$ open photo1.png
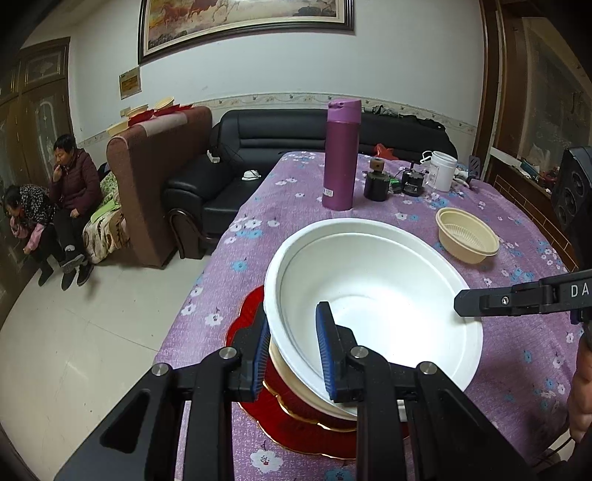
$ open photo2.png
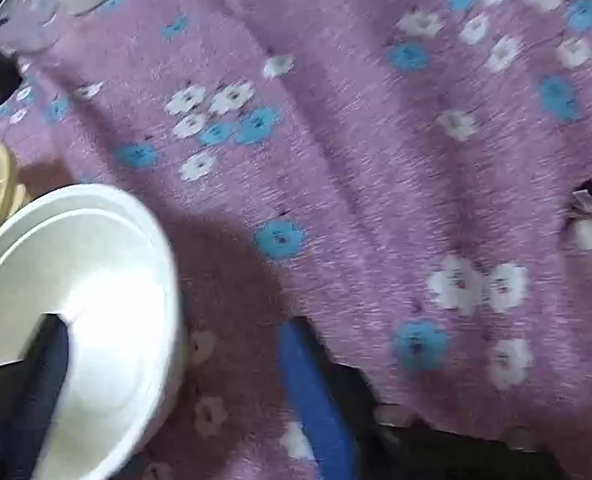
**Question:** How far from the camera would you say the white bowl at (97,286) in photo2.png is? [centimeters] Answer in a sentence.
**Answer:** That's 21.8 centimetres.

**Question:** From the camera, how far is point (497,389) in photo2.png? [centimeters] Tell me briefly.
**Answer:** Roughly 14.8 centimetres.

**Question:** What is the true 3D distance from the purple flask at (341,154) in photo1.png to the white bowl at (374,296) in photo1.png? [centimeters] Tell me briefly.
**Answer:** Around 29.9 centimetres.

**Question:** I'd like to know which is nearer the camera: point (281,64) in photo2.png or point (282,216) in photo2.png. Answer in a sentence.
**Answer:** Point (282,216) in photo2.png is nearer the lens.

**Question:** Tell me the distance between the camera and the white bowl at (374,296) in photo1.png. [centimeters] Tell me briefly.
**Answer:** Maybe 17.3 centimetres.

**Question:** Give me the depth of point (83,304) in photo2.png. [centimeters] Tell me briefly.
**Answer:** Somewhere near 22.0 centimetres.

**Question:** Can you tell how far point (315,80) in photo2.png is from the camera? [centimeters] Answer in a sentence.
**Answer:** The depth is 24.5 centimetres.

